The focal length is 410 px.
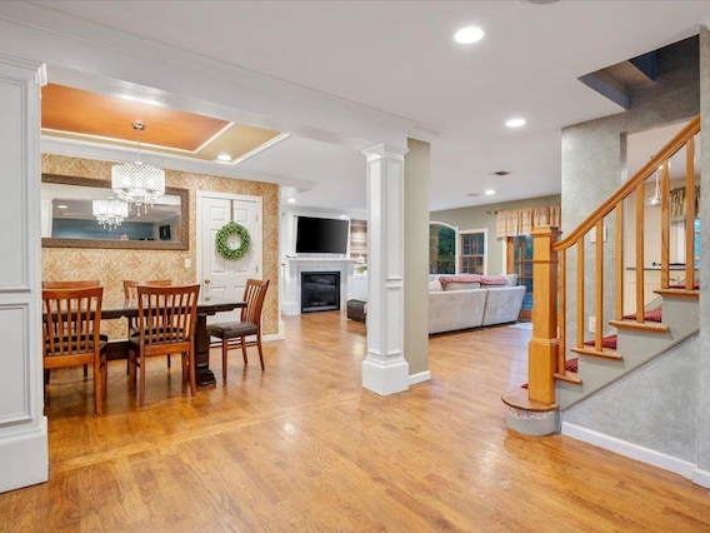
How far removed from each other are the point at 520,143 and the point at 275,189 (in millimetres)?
3409

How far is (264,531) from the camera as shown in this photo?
1756 millimetres

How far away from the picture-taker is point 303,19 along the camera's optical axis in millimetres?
2140

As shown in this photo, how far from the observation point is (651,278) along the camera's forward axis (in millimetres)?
4842

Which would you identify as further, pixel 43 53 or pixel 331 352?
pixel 331 352

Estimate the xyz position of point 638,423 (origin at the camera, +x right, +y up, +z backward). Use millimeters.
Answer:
(1604, -888, -2320)

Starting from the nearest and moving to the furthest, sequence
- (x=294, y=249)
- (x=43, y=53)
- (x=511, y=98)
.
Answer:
1. (x=43, y=53)
2. (x=511, y=98)
3. (x=294, y=249)

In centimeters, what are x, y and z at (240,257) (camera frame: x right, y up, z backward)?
(-159, 13, -581)

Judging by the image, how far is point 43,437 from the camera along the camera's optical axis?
84.1 inches

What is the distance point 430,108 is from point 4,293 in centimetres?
296

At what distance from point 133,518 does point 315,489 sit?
2.66 feet

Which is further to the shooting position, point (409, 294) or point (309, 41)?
point (409, 294)

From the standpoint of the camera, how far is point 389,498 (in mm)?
1985

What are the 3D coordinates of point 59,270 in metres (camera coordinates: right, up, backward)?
(-3.26, -0.05, -4.64)

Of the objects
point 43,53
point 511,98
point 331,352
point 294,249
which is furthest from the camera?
point 294,249

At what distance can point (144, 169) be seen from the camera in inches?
158

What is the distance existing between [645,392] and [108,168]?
549 centimetres

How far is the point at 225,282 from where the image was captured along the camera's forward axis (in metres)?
5.73

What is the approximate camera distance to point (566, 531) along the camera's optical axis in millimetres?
1715

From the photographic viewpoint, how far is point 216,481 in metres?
2.15

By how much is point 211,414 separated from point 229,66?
241 cm

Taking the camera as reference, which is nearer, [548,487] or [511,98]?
[548,487]

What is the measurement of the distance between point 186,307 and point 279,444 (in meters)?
1.49
